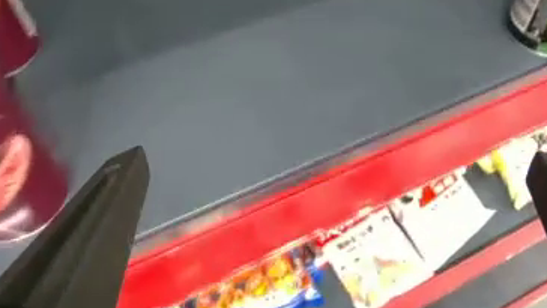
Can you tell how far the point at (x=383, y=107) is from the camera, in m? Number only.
0.324
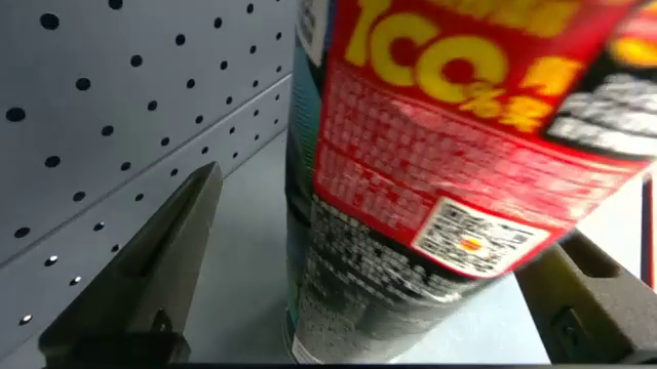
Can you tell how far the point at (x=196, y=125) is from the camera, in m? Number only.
0.214
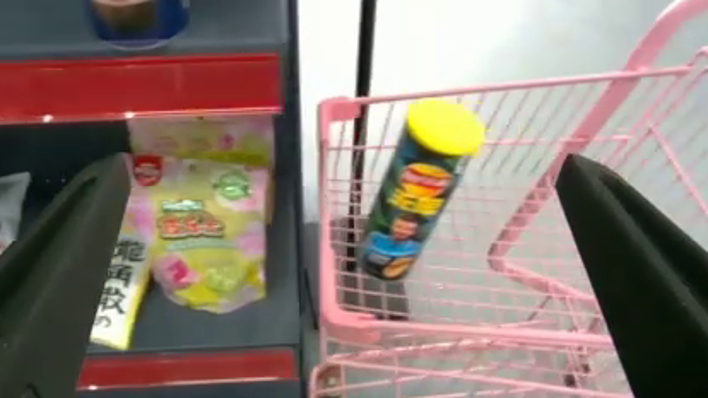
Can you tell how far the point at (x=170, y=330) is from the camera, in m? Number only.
0.673
